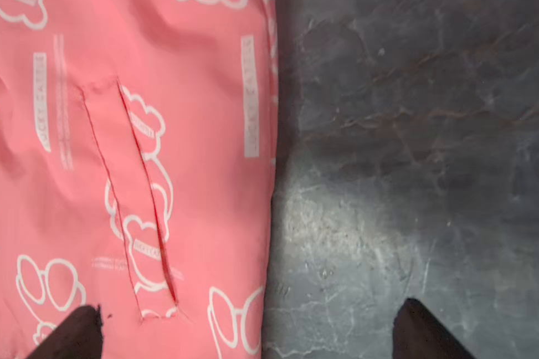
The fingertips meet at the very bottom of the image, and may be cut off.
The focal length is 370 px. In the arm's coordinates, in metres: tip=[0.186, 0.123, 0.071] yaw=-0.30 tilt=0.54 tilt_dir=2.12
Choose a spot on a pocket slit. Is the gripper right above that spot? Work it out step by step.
Pocket slit: at (129, 198)
Spot straight below the gripper: (309, 240)
Error right in the image ≈ -0.074 m
Error up in the image ≈ 0.014 m
Image right, in the arm's axes = (cos(yaw), sin(yaw)) = (cos(-0.30), sin(-0.30)) = (0.955, -0.296)
Image up, in the arm's axes = (-sin(yaw), cos(yaw)) = (0.296, 0.955)
Move = error right · image right + error up · image up = -0.074 · (0.955, -0.296) + 0.014 · (0.296, 0.955) = (-0.067, 0.035) m
New position = tip + move = (0.186, 0.123) + (-0.067, 0.035) = (0.119, 0.158) m
Distance to move = √((-0.067)² + 0.035²) = 0.076 m
Lined up (within 0.02 m)? 0.076 ≥ 0.02, so no
